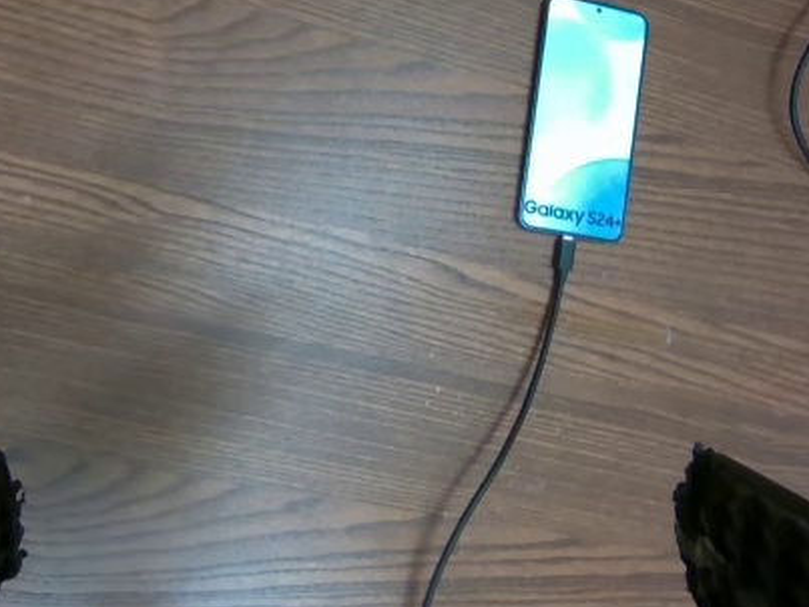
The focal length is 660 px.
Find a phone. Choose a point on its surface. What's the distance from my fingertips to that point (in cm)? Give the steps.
Where the fingertips would meet: at (324, 489), depth ≈ 9.5 cm
Phone: at (583, 117), depth ≈ 43.0 cm
Forward = object depth − fingertip depth = 43.0 − 9.5 = 33.5 cm
Right of the fingertips ≈ 16.8 cm
Down from the fingertips ≈ -12.7 cm
Total distance = √(forward² + right² + down²) = √(33.5² + 16.8² + (-12.7)²) = 39.6 cm
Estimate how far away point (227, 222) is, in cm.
39.3
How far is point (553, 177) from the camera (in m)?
0.425
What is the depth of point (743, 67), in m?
0.465
